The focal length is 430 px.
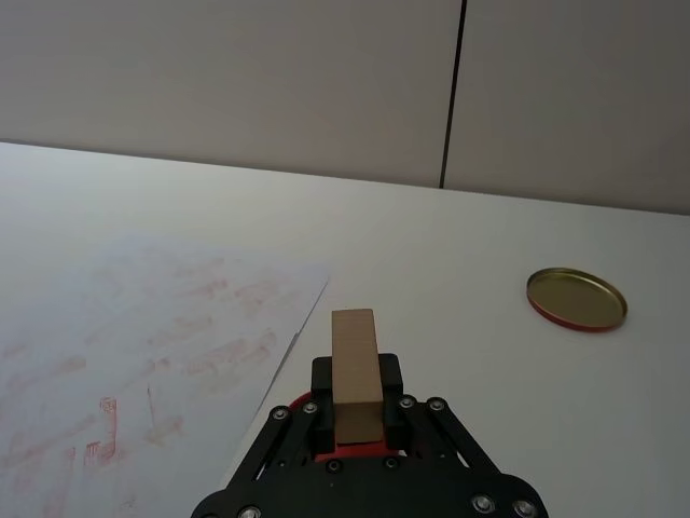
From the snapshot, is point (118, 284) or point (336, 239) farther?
point (336, 239)

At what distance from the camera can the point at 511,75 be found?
376 millimetres

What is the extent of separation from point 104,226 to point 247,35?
23.3 cm

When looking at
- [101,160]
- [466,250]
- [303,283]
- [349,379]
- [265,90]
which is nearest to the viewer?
[349,379]

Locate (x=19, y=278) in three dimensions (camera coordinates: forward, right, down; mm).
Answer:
(340, -261, 16)

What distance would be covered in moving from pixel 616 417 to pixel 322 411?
7.14 inches

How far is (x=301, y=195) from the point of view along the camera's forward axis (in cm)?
44.2

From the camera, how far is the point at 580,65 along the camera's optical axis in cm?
35.7

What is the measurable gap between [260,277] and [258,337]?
0.063 meters

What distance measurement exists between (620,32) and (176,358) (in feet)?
1.366

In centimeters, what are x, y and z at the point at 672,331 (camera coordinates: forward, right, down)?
(28.1, 22.0, 4.8)

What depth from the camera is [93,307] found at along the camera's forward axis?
31.2 centimetres

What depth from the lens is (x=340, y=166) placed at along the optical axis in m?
0.473

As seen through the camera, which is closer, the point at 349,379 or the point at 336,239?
the point at 349,379

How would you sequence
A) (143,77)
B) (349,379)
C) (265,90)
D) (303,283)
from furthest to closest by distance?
(143,77)
(265,90)
(303,283)
(349,379)

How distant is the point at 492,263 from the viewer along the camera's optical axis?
13.49 inches

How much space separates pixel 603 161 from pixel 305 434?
394 millimetres

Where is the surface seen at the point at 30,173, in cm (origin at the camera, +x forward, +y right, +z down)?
(50.1, -37.2, -10.3)

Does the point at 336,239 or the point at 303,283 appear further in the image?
the point at 336,239

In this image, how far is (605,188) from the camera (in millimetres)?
408

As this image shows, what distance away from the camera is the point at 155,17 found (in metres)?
0.434

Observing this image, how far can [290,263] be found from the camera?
34.8 cm

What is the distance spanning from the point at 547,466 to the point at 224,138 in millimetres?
444
